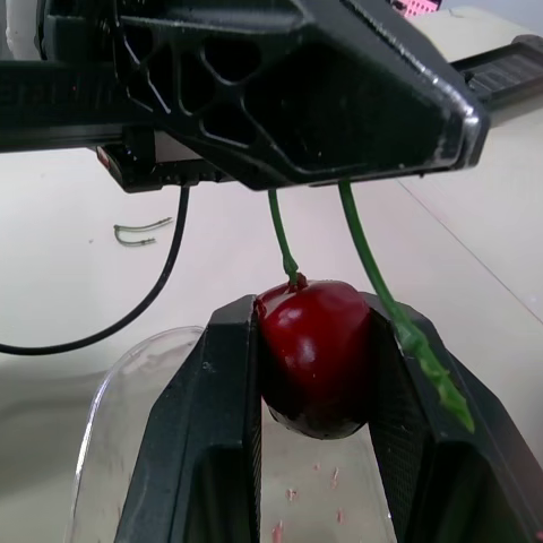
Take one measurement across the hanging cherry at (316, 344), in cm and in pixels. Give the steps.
True size ≈ 2.9 cm
Opposite edges: (313, 282), (321, 438)
Size in the image = √((321 - 313)² + (438 - 282)²) = 156 px
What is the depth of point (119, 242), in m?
0.38
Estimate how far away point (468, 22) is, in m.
0.68
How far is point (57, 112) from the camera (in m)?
0.09
